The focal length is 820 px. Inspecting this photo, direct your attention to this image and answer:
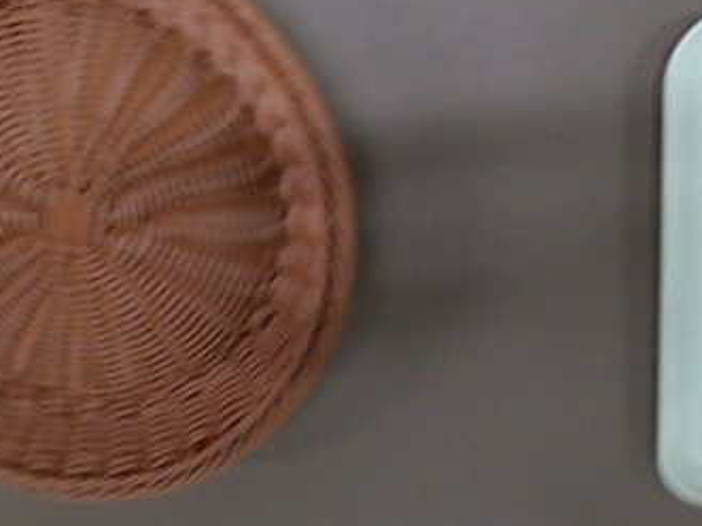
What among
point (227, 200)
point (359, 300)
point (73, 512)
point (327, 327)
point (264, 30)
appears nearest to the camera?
point (264, 30)

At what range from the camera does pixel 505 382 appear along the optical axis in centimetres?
46.1

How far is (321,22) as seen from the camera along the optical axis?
40.4 centimetres

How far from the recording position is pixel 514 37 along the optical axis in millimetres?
405

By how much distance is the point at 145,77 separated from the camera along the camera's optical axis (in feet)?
1.319

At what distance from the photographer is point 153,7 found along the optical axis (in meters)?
0.384

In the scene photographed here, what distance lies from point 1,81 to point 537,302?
300 millimetres

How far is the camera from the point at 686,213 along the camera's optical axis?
427 millimetres

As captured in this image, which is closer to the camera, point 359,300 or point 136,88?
point 136,88

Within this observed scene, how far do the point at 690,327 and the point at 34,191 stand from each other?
35.2 cm

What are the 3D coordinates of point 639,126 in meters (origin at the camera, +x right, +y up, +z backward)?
(0.140, 0.066, -0.417)

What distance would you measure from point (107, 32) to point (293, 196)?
12.1 centimetres

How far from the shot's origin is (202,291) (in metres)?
0.436

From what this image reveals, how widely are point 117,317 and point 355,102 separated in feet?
0.565

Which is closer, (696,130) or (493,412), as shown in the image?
(696,130)

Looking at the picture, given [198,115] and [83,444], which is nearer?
[198,115]

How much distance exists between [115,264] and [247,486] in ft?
0.517

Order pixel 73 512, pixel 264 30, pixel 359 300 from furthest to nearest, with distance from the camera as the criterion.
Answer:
pixel 73 512 > pixel 359 300 > pixel 264 30

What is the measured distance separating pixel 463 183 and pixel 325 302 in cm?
9.8

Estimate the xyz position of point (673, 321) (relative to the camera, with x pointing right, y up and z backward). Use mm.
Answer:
(167, -31, -444)

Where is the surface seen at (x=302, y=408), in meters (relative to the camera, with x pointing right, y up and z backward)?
(-0.029, -0.083, -0.469)

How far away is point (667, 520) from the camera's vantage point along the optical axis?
485mm

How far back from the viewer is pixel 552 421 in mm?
467
